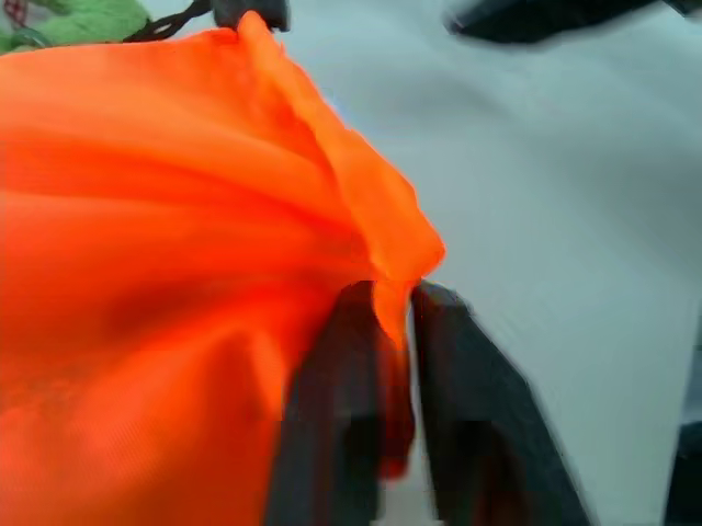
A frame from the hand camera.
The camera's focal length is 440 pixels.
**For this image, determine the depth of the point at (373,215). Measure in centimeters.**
Looks like 9.1 cm.

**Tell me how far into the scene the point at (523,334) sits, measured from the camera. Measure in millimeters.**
Approximately 161 mm.

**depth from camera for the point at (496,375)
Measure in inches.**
Roughly 2.6 in from the viewpoint.

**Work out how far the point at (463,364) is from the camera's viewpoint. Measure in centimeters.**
Estimated at 6.6 cm.

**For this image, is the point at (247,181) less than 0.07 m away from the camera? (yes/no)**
No

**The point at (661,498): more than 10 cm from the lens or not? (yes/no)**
Yes

